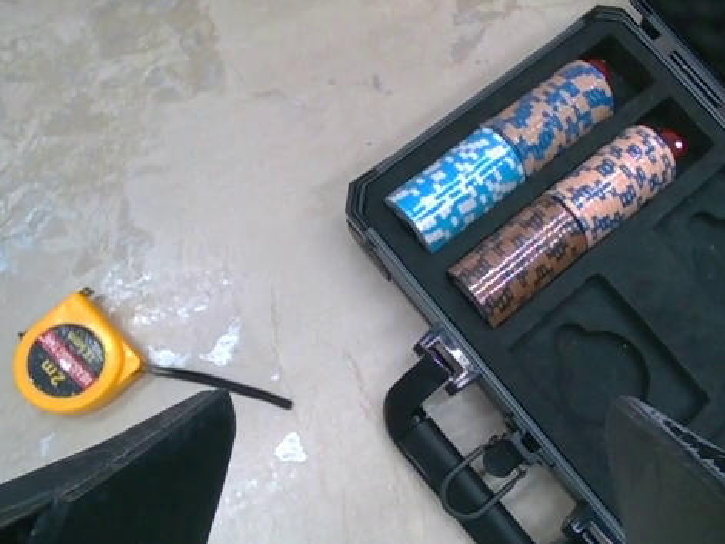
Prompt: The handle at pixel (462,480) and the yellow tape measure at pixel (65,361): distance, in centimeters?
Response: 22.4 cm

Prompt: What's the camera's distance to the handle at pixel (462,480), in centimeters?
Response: 35.3 cm

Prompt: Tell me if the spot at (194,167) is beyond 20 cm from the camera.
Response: yes

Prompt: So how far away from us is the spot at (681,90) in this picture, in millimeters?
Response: 373 mm

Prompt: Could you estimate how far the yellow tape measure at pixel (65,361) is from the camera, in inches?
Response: 14.9 in

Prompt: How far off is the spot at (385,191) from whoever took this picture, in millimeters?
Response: 363 mm

